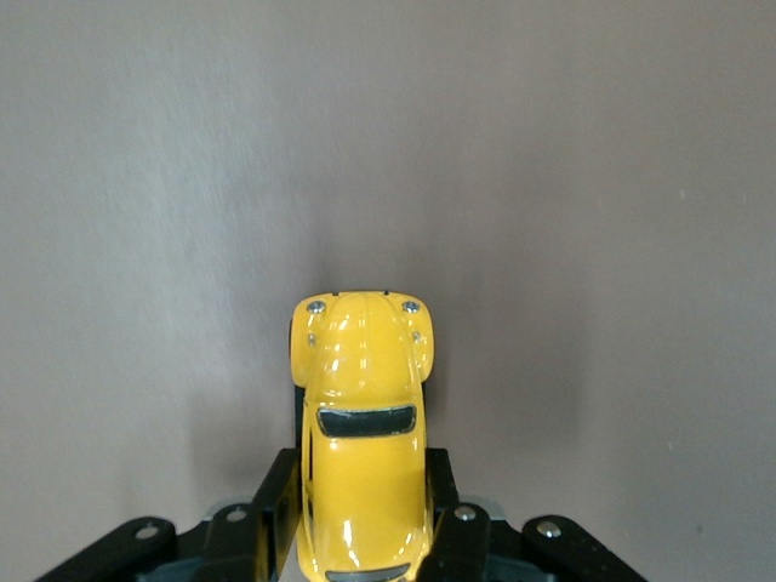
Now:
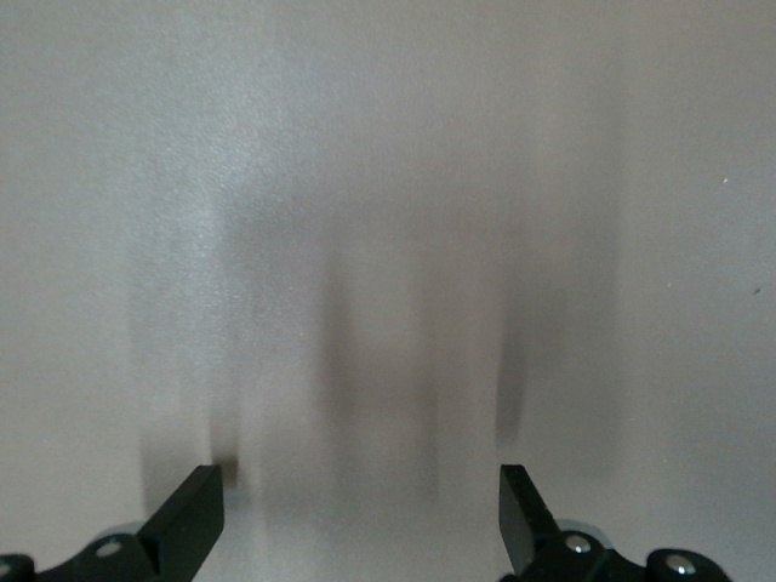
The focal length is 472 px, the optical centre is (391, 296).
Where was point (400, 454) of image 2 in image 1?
out of view
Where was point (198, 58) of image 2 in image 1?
[223, 390]
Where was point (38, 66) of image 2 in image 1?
[87, 409]
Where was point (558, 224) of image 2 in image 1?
[531, 495]
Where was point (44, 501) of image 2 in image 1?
out of view
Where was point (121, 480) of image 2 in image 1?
out of view
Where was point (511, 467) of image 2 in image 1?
on the gripper
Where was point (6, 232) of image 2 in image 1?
[58, 550]
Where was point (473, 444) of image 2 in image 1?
out of view
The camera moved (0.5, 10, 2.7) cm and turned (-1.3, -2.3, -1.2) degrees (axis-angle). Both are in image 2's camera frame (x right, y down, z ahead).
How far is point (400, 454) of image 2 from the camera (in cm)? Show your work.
Same point in image 1: out of view, so can't triangulate
Depth by eye ≈ 15.8 cm
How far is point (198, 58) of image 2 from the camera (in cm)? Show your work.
Same point in image 1: (223, 390)
Lens distortion: small
Without the rotation = (223, 390) rotated by (1.3, 2.3, 1.2) degrees = (243, 374)
Parallax in y = 374 − 58 = 316 px
Pixels from centre = 374 − 296 = 78 px
Depth = (focal length × move down − pixels from centre × move ahead) / parallax = (472 × 10 − 78 × 2.7) / 316 = (4720 − 210.6) / 316 = 4509.4 / 316 = 14.3 cm
